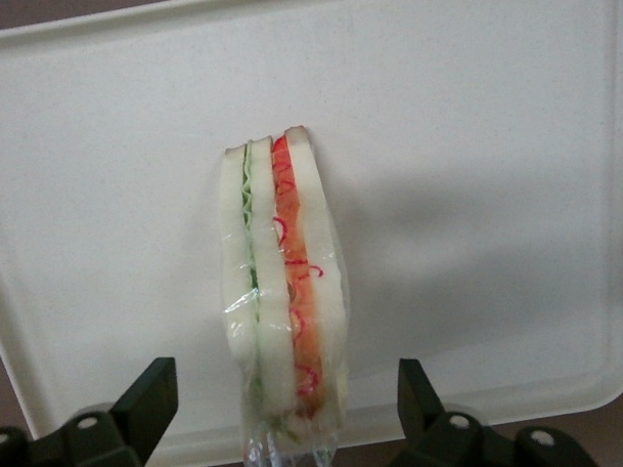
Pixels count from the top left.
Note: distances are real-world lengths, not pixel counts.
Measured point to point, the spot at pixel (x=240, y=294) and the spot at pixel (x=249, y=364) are 2.6 cm apart.
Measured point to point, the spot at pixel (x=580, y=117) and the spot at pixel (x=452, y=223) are 8.8 cm apart.
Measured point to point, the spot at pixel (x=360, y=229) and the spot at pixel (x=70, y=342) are 19.3 cm apart.
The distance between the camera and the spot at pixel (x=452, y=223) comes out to 22.7 cm.
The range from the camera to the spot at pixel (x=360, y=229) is 22.9 cm.
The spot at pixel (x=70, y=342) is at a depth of 24.8 cm.
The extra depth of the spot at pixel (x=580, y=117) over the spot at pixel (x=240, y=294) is 6.1 cm.
